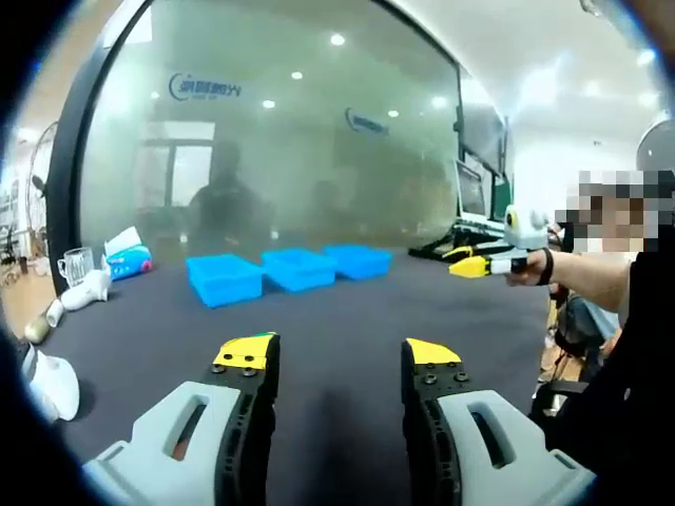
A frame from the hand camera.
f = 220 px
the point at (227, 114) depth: 51 cm
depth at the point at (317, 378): 20 cm
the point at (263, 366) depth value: 8 cm
